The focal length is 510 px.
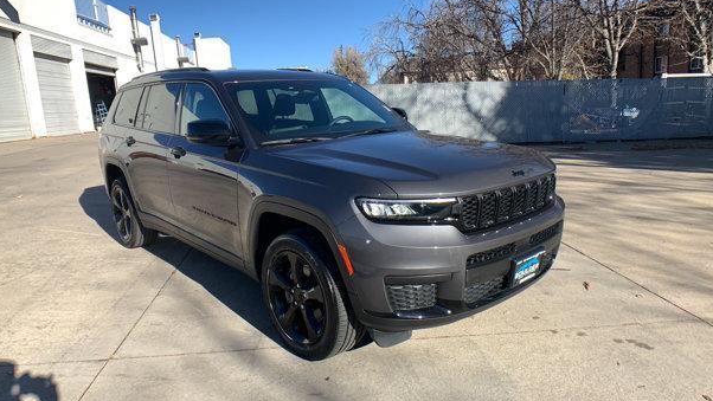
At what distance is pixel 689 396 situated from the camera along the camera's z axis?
2717 mm

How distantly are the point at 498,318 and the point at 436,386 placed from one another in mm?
979

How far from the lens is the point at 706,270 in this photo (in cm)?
447

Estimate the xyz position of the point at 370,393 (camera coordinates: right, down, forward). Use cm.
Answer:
(8, 107, 283)

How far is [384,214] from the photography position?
2620 millimetres

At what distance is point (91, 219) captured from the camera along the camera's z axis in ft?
22.6

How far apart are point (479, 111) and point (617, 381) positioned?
43.8ft

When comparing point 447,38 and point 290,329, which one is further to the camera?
point 447,38

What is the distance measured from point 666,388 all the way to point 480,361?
987 mm

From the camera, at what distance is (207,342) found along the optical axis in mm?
3438

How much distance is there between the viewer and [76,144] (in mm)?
18622

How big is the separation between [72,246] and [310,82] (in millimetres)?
3422

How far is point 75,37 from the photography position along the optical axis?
25.6m

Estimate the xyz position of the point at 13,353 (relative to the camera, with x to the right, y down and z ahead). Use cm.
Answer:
(-223, 99, 332)

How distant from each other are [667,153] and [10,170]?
15917 millimetres

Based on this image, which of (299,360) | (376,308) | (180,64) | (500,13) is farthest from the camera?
(180,64)

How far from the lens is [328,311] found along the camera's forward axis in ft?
9.45

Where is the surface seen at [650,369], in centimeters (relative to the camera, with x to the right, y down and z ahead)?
(170, 98, 297)

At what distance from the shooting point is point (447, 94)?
601 inches

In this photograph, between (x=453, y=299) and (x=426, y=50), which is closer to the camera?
(x=453, y=299)

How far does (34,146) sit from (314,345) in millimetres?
18720

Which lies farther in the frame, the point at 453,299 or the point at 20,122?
the point at 20,122

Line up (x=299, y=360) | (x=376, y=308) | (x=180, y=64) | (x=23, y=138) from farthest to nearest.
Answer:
1. (x=180, y=64)
2. (x=23, y=138)
3. (x=299, y=360)
4. (x=376, y=308)
